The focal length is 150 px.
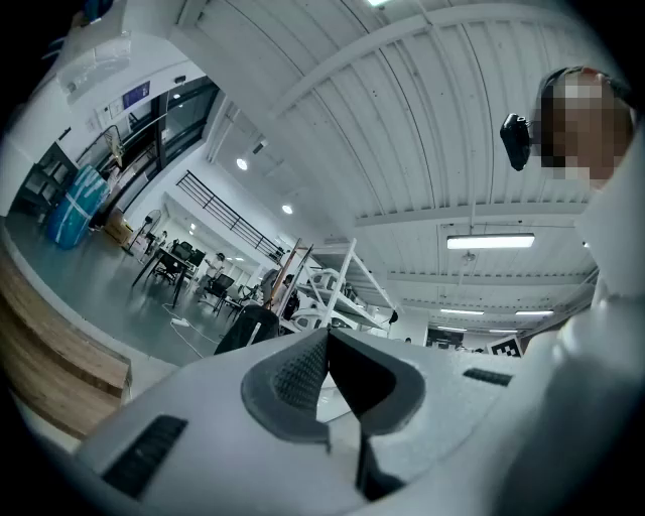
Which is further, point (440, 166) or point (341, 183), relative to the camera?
point (341, 183)

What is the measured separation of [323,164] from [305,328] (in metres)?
1.916

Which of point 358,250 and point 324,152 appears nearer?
point 324,152

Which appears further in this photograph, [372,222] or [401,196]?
[372,222]

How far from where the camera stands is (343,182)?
1.988 meters

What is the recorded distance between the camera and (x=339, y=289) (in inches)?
50.09

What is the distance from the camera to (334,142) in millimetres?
1514

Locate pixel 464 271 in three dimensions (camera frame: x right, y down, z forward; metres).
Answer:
(2.834, 0.347, 2.442)

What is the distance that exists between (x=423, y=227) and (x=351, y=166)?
1402 millimetres

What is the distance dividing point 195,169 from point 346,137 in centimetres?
622.3

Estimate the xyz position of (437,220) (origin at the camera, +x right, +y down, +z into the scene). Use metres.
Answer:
(1.439, -0.438, 1.649)

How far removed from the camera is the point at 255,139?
3.775 m

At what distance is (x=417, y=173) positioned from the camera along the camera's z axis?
1.454m

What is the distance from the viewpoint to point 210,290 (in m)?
3.384

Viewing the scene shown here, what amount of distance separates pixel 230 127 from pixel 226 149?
3.297 feet

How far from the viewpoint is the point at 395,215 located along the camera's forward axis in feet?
6.740

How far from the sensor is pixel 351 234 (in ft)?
8.373

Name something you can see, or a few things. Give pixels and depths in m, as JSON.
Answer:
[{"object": "backpack", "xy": [244, 330], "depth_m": 0.839}]
